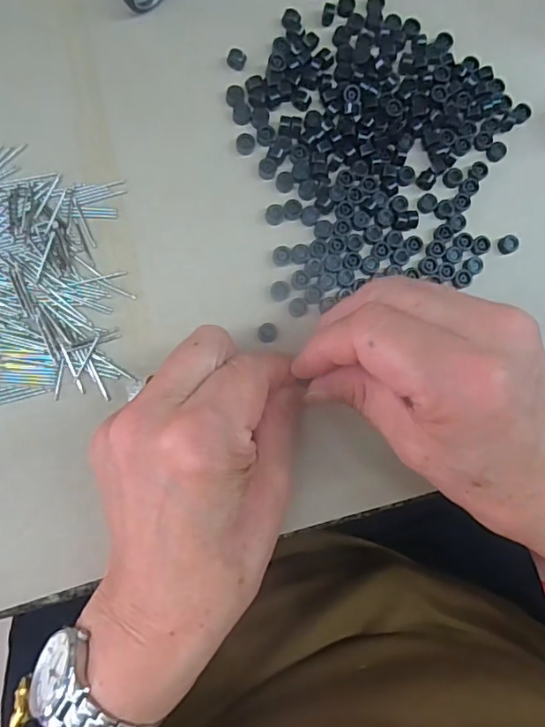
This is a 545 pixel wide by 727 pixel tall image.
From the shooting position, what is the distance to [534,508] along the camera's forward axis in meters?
0.183

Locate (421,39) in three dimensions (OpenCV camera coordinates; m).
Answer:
(0.076, -0.166, 0.269)

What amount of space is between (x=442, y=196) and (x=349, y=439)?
5.22 inches

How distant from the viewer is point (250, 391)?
7.53 inches

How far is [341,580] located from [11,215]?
9.62 inches

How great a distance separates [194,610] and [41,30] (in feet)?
0.877

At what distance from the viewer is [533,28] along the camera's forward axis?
0.936 ft

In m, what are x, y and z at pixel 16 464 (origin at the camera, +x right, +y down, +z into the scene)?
(-0.114, 0.045, 0.232)

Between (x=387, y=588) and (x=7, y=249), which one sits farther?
(x=387, y=588)

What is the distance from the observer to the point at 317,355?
0.200 m

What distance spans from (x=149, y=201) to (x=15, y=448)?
129 mm

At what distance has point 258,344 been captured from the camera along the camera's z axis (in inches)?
9.86

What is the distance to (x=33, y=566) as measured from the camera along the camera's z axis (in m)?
0.228

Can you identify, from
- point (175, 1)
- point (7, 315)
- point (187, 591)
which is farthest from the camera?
point (175, 1)

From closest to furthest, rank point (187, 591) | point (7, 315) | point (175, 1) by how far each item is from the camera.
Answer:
point (187, 591)
point (7, 315)
point (175, 1)

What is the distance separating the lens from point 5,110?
24.7cm

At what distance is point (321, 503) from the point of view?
24.9 centimetres

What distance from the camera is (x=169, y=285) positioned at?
0.814ft

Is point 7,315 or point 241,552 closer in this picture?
point 241,552

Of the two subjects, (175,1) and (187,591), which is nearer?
(187,591)

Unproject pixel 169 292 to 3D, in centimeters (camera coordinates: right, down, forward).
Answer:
(-4.9, -3.4, 24.8)

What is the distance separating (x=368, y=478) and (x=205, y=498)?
0.340ft

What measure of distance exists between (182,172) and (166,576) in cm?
18.1
